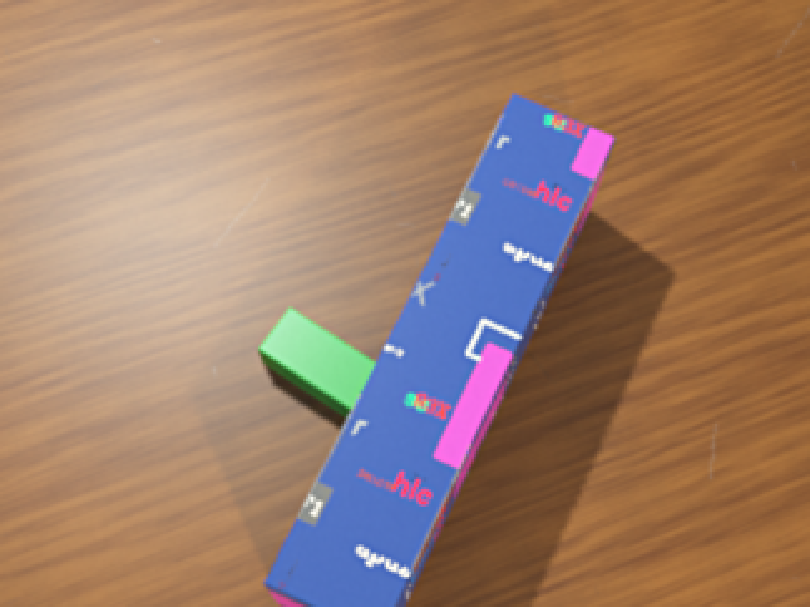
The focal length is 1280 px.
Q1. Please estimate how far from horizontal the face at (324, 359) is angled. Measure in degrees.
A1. 0

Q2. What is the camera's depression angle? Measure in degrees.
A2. 70

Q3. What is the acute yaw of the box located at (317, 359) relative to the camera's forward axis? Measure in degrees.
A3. 57

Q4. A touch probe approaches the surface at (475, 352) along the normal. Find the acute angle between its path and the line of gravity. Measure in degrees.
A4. 0

